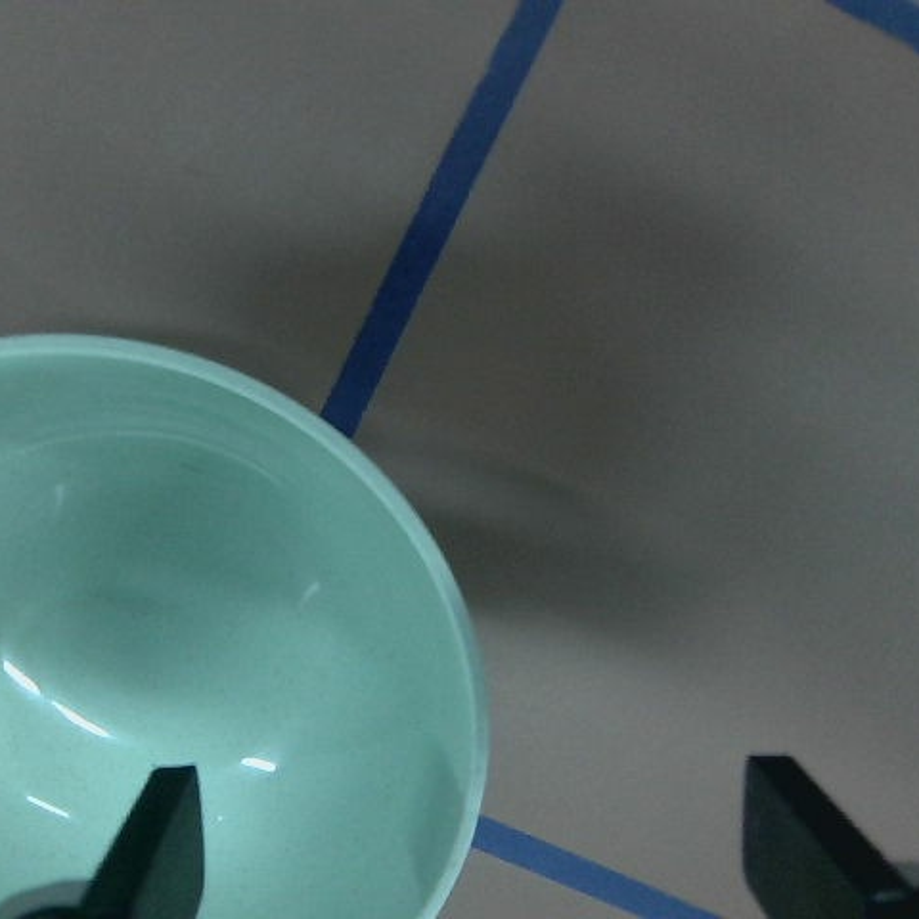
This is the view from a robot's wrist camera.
Left of the end effector or right of it, where's the green bowl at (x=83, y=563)? Reply in plain English.
In the photo, the green bowl is found to the left of the gripper.
How far does the hand have to reach forward to get level with the green bowl? Reply in plain English.
Projected onto the approach axis, the distance from the fingertips to the green bowl comes to 2.1 in.
